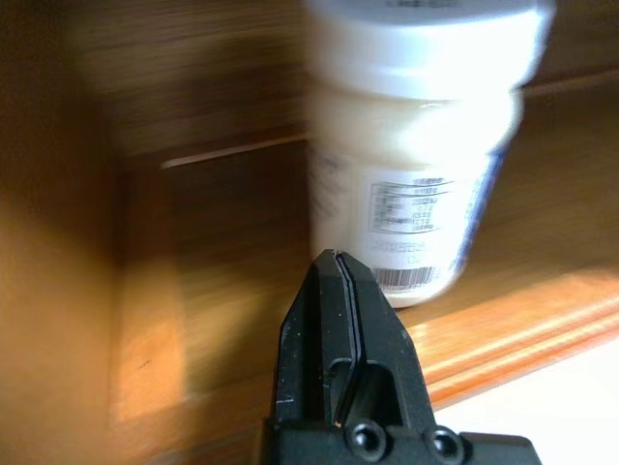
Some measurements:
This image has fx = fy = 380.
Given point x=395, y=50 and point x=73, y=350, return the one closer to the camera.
Point x=395, y=50.
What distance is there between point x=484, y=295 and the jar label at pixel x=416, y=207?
About 6.2 centimetres.
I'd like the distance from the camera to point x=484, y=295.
About 14.3 centimetres.
